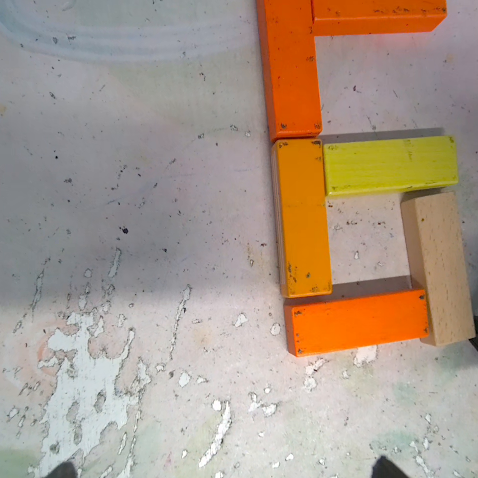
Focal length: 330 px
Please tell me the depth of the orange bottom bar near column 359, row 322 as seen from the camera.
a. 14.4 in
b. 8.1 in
b
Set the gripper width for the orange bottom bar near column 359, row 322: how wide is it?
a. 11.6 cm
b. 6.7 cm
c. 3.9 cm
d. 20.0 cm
c
